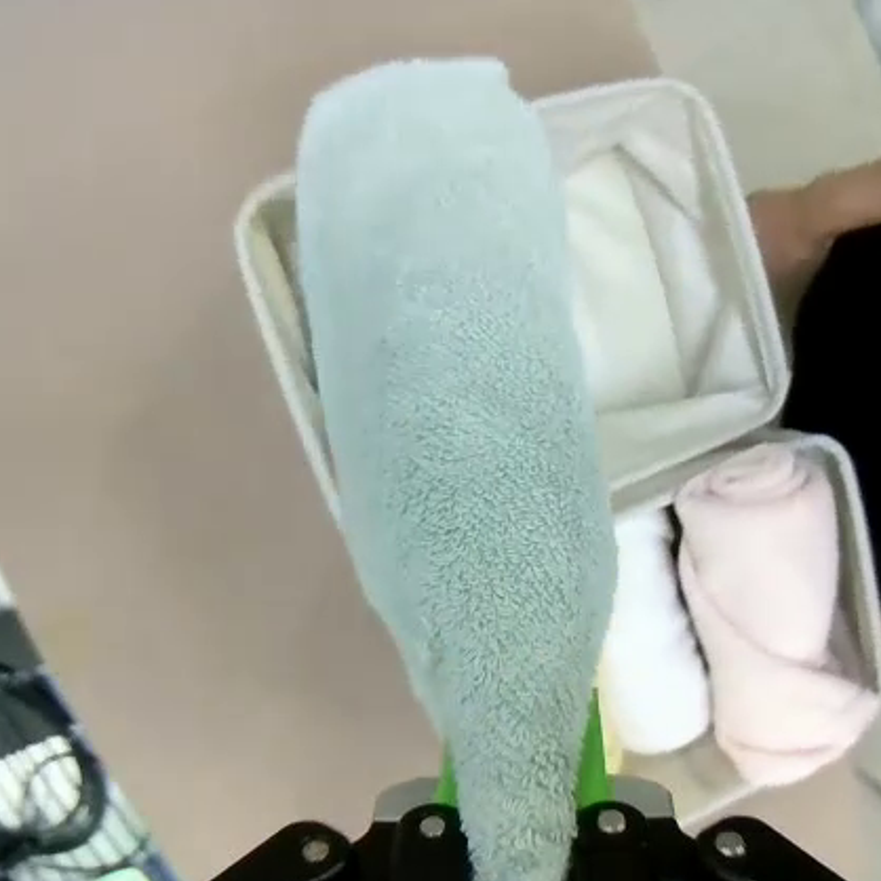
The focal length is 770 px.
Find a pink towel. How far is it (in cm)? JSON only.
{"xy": [757, 517], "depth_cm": 40.1}
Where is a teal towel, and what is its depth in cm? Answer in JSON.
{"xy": [431, 201], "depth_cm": 14.3}
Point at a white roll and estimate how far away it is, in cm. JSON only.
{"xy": [654, 686], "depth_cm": 51.4}
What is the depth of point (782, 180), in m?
1.476
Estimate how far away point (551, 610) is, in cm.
12.7
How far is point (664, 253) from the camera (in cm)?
52.2
